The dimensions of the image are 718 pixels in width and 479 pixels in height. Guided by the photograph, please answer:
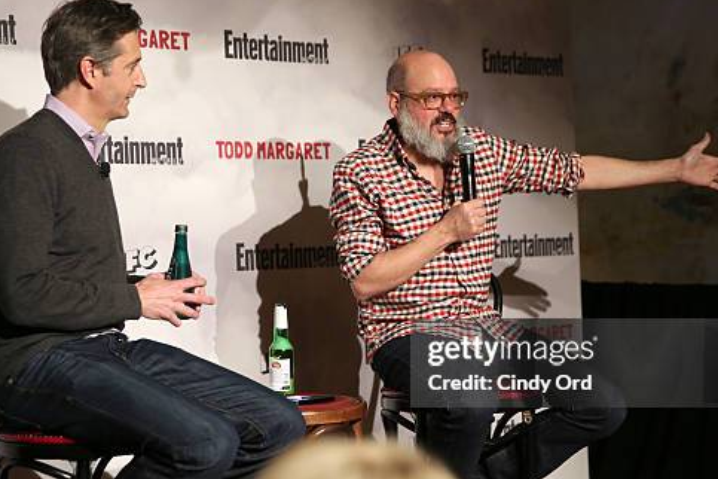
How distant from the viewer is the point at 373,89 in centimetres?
411

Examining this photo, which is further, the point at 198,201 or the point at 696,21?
the point at 696,21

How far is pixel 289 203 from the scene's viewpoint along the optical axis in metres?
3.88

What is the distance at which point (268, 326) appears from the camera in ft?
12.5

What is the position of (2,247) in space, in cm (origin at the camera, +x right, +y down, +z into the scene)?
(-76, 2, 253)

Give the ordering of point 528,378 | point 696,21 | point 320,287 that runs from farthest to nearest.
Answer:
point 696,21
point 320,287
point 528,378

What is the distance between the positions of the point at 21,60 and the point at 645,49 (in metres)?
3.75

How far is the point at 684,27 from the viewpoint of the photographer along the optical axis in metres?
5.96

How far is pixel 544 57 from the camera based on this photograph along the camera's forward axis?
4596 mm

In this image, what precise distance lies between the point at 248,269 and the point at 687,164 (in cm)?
139

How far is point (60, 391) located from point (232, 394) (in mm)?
463

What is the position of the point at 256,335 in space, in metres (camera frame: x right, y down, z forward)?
(-0.33, 0.30, 3.79)

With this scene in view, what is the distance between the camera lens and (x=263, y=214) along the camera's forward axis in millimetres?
3812

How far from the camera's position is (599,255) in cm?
635

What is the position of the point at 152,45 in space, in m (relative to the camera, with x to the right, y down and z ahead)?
(-0.61, -0.57, 3.55)

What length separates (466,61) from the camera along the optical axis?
4348 mm

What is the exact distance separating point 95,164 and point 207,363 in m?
0.56

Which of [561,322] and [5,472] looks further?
[561,322]

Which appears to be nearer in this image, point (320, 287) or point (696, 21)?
point (320, 287)

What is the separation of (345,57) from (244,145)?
0.52 metres

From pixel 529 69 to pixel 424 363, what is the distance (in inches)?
67.0

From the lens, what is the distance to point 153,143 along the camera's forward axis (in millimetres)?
3552

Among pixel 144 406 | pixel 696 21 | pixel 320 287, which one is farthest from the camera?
pixel 696 21
